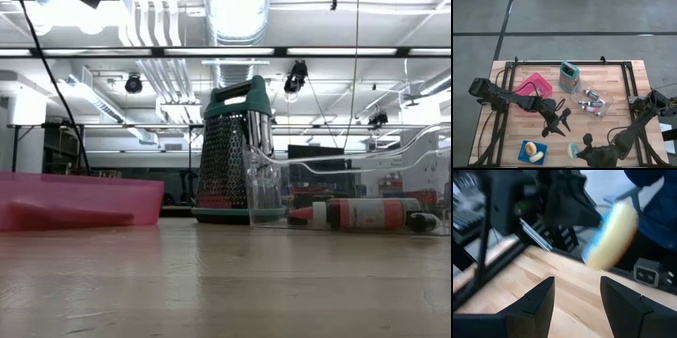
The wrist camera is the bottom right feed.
Range to the doughnut located at x=612, y=235, in cm? Tell me briefly.
Seen from the camera, the doughnut located at x=612, y=235 lies at a depth of 14 centimeters.
Range to the surface at x=508, y=208, in cm? Tell me briefly.
Seen from the camera, the surface at x=508, y=208 lies at a depth of 14 centimeters.
Range to the surface at x=534, y=232, in cm? Tell me briefly.
Seen from the camera, the surface at x=534, y=232 lies at a depth of 53 centimeters.
Range to the surface at x=672, y=195, in cm? Tell me briefly.
Seen from the camera, the surface at x=672, y=195 lies at a depth of 61 centimeters.
Range to the surface at x=526, y=212, in cm? Tell me briefly.
Seen from the camera, the surface at x=526, y=212 lies at a depth of 17 centimeters.
Range to the surface at x=560, y=231, in cm? Tell me briefly.
Seen from the camera, the surface at x=560, y=231 lies at a depth of 67 centimeters.
